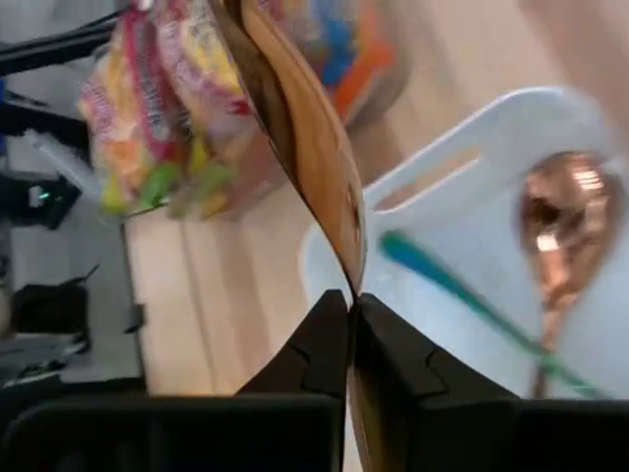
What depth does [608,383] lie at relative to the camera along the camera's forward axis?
0.613 feet

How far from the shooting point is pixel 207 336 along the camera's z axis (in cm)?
41.6

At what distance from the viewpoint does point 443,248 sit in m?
0.241

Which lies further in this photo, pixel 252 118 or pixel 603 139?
pixel 252 118

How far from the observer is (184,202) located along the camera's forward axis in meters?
0.342

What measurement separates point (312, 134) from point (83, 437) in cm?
7.4

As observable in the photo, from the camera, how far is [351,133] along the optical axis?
11.97 inches

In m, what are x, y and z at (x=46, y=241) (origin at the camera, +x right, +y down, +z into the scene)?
(-1.962, 0.043, 3.088)

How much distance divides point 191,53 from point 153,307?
0.327m

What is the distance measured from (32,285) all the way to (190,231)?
2855mm

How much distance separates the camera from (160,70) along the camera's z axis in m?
0.285

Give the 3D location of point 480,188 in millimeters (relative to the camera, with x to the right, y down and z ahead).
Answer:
(86, -25, 221)

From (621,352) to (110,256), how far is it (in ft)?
8.901

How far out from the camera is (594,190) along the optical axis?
18.9 cm

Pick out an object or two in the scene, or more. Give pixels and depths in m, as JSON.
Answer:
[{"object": "copper spoon", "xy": [309, 144], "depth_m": 0.094}, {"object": "teal-handled spoon", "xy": [476, 308], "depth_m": 0.228}]

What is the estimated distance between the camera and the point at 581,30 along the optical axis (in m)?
0.209

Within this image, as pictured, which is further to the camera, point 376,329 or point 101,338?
point 101,338

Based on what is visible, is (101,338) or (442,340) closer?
(442,340)
